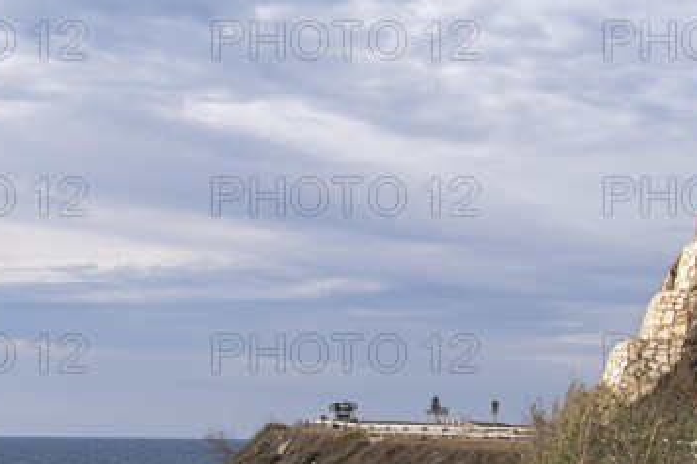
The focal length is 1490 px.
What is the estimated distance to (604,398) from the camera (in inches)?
750

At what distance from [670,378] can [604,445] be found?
53.5m

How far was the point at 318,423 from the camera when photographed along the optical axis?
70.3 meters

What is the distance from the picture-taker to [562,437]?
1835 centimetres

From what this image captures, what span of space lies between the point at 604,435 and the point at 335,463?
1526 inches

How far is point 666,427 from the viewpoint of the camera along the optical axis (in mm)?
19299

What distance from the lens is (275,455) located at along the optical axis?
2554 inches

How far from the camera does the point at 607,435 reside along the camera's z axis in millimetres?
18039

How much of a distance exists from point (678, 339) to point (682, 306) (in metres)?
3.14

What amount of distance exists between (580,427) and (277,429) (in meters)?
53.0

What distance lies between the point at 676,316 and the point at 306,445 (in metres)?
24.1

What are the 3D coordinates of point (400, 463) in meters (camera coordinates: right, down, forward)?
(1.80, 8.00, 51.31)

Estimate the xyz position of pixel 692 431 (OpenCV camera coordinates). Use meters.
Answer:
(4.81, 2.80, 20.60)

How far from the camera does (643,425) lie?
18691 millimetres

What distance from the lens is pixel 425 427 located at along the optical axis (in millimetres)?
60303

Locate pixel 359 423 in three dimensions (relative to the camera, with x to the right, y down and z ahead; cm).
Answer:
(48, 861, 6655)

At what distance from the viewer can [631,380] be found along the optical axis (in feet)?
72.6
